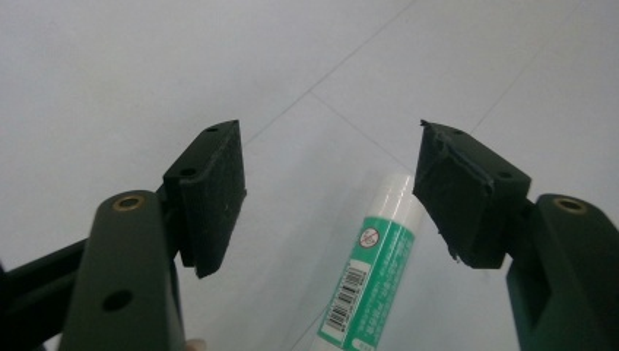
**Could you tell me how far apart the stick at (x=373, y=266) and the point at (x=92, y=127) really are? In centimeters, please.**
about 17.8 cm

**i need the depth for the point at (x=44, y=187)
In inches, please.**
about 6.8 in

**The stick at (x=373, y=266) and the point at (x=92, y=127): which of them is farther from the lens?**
the point at (x=92, y=127)

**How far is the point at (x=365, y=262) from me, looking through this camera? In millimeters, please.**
about 136 mm

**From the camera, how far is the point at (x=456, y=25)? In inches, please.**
about 8.9 in

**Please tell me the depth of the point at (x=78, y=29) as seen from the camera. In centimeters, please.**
about 21.7 cm

